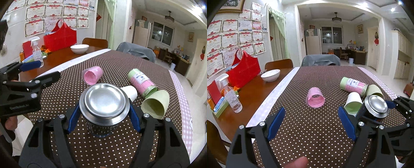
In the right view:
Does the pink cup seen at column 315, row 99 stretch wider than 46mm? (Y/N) Y.
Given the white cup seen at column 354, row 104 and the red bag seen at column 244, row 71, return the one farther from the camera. red bag
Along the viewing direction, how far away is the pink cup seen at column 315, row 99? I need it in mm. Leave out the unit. 304
